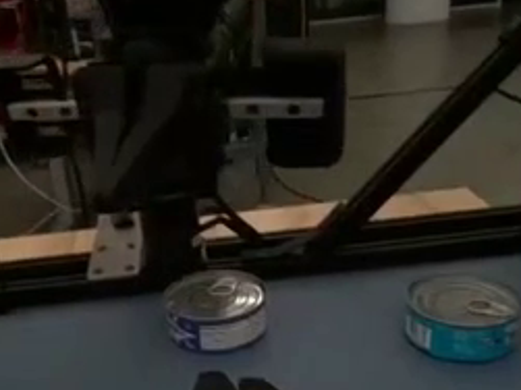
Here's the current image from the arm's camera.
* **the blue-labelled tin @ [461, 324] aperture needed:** 3.0 inches
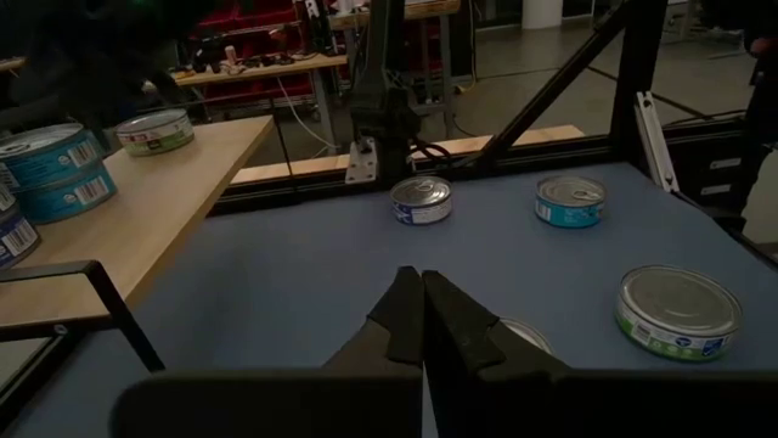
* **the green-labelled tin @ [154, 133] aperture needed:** 1.9 inches
